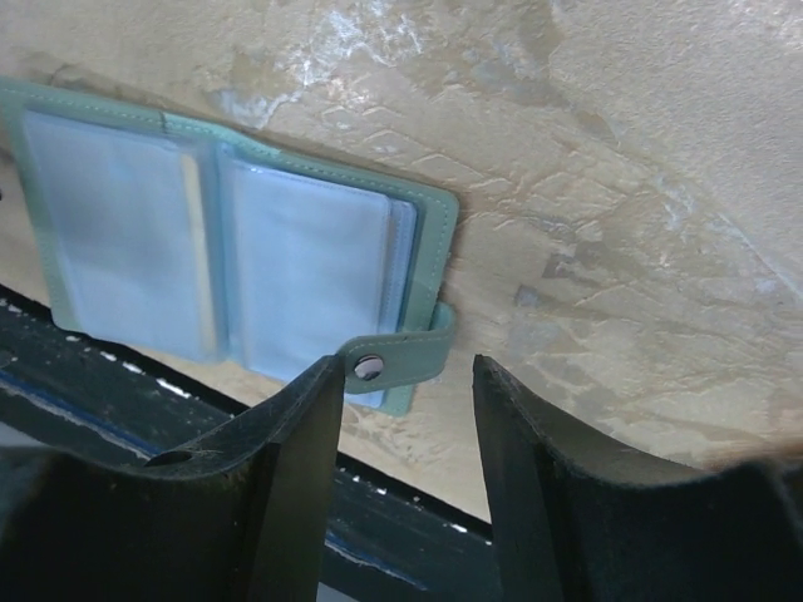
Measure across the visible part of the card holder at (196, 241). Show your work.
Real span: about 15.6 cm
Edges: (26, 197), (446, 306)
Span in pixels = sqrt((446 - 26)^2 + (306 - 197)^2) = 434 px
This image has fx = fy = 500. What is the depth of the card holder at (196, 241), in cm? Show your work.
Distance from the camera = focal length * real span / span in pixels = 500 * 15.6 / 434 = 18.0 cm
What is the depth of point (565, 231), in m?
0.148
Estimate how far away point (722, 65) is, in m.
0.116
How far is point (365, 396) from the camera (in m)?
0.203
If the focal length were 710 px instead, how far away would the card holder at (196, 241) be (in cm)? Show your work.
Distance from the camera = focal length * real span / span in pixels = 710 * 15.6 / 434 = 25.5 cm
